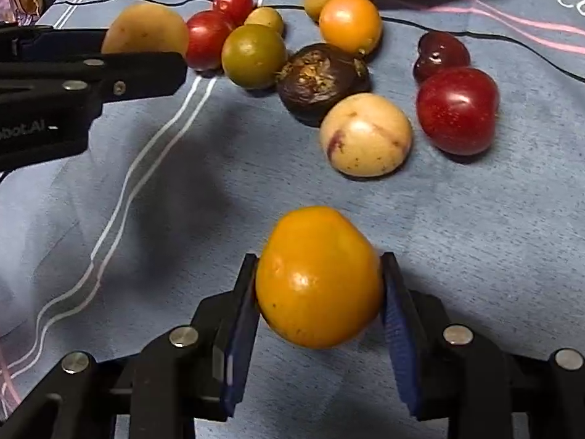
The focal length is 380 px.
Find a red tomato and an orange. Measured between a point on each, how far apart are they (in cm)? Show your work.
Red tomato: at (236, 3), depth: about 24.2 cm
Orange: at (319, 276), depth: about 9.7 cm
Offset in the image plane: about 15.5 cm
Depth offset = 24.2 - 9.7 = 14.5 cm
Total distance = sqrt(offset in the image plane^2 + depth offset^2) = sqrt(15.5^2 + 14.5^2) = 21.2 cm
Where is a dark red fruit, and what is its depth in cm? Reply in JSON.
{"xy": [458, 100], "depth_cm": 14.8}
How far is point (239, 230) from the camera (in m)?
0.179
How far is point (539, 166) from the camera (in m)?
0.154
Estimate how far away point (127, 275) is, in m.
0.182
